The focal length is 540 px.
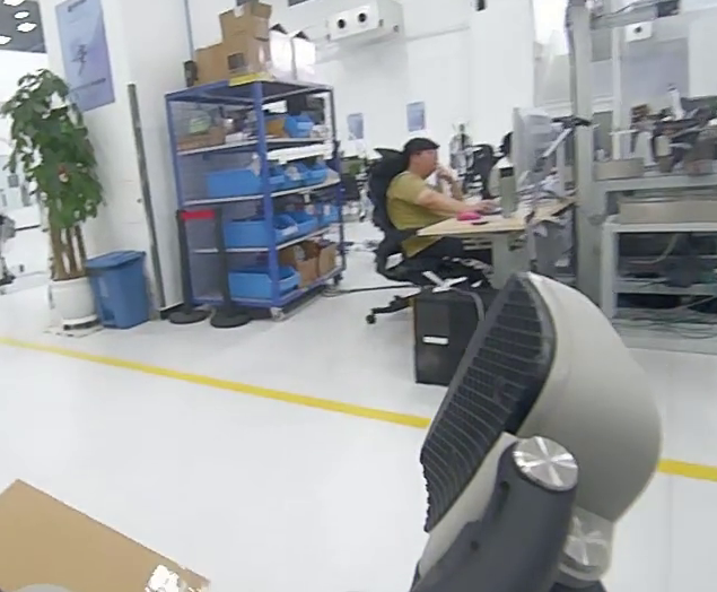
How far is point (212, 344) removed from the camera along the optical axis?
333.9 centimetres

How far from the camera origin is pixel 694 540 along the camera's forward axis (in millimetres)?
1765

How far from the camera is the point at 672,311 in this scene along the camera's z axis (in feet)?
11.700

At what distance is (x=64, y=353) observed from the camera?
3.138 metres

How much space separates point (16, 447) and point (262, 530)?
118.3cm

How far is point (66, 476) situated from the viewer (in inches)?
77.06

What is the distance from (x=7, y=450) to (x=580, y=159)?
3.338 meters

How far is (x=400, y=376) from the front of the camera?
9.391 ft

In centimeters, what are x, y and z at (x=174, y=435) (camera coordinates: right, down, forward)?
(-76.9, 62.5, 227.4)

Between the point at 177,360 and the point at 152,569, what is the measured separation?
8.841 ft

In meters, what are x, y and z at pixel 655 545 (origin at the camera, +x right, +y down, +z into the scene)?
(0.763, 0.664, 1.749)

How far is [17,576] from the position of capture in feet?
1.460

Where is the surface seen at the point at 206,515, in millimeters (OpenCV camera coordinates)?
(-500, 743, 1814)

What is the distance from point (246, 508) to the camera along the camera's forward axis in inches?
72.80

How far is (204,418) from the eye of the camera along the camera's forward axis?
7.931 ft

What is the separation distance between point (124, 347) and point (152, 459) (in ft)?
4.405

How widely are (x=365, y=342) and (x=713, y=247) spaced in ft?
7.205
